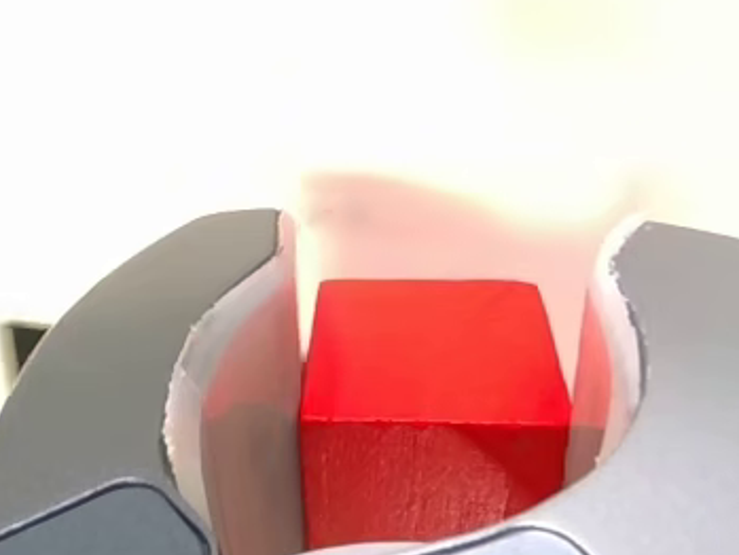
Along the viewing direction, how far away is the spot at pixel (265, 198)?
18.4 centimetres.
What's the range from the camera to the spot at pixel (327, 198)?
18.3 centimetres.
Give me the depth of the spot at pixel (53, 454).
7.4 centimetres.
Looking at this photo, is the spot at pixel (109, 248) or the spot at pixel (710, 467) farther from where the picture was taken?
The spot at pixel (109, 248).
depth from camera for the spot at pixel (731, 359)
7.8 centimetres.
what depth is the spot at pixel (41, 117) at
17.6 centimetres.
